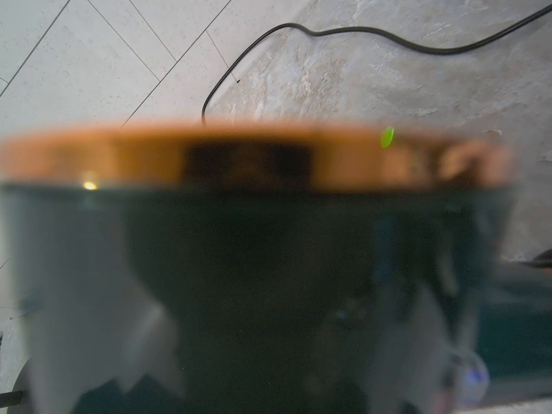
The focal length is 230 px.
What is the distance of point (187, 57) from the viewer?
0.36 meters

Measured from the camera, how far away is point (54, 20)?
10.14 inches

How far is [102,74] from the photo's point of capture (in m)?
0.31

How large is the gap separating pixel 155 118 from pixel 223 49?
15.6cm

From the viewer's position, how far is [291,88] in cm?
30.2

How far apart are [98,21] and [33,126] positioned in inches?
6.84

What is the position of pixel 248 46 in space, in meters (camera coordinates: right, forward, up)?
(-0.048, 0.389, 0.247)

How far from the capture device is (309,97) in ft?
0.94

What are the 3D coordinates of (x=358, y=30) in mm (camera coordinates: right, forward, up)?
(92, 293, 191)

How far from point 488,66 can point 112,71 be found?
0.43 metres

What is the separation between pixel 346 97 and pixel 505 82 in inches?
4.68

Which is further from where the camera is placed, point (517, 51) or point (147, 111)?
point (147, 111)

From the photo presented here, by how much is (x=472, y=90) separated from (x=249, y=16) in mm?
312

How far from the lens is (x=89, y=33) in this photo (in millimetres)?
282

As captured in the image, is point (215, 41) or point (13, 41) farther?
point (215, 41)

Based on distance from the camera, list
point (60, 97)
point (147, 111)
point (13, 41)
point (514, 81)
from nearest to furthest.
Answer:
point (514, 81) < point (13, 41) < point (60, 97) < point (147, 111)

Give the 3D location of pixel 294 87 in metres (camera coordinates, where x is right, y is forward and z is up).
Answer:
(0.020, 0.300, 0.139)

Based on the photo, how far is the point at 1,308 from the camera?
403 millimetres

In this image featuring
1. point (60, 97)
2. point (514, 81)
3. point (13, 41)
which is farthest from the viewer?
point (60, 97)

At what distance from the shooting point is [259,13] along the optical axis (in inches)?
14.65

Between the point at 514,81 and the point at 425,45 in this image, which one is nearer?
the point at 514,81

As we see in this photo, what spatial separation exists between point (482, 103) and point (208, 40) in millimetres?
348

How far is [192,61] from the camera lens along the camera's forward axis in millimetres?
365
